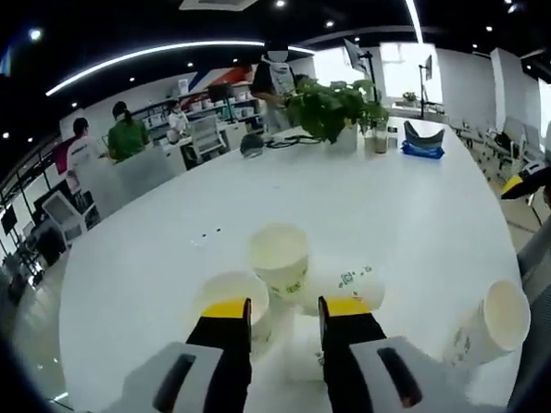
* **depth order the surface at column 152, row 132 vs the surface at column 294, row 294 - farther:** The surface at column 152, row 132.
* **range to the surface at column 300, row 66:** 5.1 m.
* **lens-to-surface at column 277, row 50 distance:** 1.3 m.
* **spatial distance the surface at column 267, row 60 to the surface at column 232, row 48:** 4.3 m.
* **point-to-point distance the surface at column 152, row 132–the surface at column 294, row 294:** 5.3 m.
